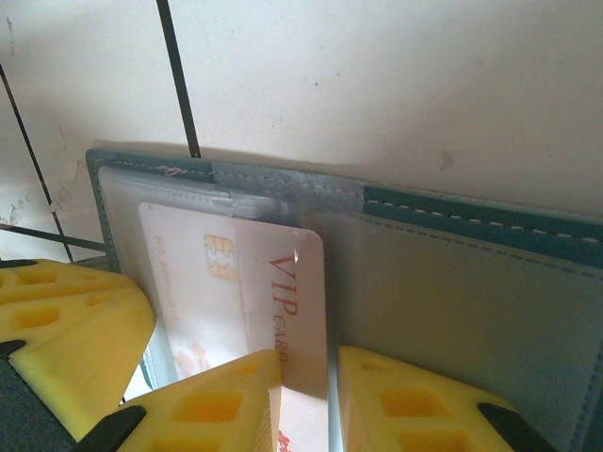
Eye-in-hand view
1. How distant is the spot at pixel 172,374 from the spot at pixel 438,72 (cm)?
Around 12.0cm
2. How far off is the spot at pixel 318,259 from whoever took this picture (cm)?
Around 7.7cm
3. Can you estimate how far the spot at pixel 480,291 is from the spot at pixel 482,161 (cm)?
Around 2.4cm
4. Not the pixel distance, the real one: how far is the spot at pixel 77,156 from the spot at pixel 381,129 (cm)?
Around 11.6cm
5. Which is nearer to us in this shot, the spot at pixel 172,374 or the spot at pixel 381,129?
The spot at pixel 381,129
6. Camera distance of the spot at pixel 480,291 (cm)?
Around 6.8cm
